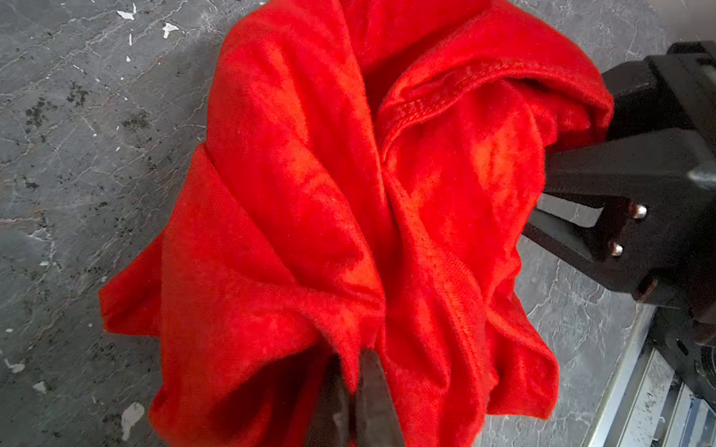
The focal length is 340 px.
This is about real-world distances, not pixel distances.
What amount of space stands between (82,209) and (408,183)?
164 millimetres

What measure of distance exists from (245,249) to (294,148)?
0.108 ft

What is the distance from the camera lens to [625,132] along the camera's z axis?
14.2 centimetres

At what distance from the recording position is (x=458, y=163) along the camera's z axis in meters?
0.11

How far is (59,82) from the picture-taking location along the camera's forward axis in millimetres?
176

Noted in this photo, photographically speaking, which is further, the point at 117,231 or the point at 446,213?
the point at 117,231

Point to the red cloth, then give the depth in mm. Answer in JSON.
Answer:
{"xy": [342, 183], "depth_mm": 112}

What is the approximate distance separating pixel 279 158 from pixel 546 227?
11.6 centimetres

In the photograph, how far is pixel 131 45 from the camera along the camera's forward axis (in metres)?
0.19

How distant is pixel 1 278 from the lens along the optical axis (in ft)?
0.50

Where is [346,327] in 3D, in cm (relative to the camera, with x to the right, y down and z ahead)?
(-0.3, 2.4, 8.8)

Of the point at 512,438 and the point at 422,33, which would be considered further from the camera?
the point at 512,438

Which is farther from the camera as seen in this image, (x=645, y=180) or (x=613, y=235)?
(x=613, y=235)

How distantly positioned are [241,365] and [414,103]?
9.1cm

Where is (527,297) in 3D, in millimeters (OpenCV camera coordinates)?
(116, 46, 241)

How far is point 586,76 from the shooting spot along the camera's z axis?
0.12 metres

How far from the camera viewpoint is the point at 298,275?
10.0 cm

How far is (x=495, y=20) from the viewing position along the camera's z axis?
0.399 feet
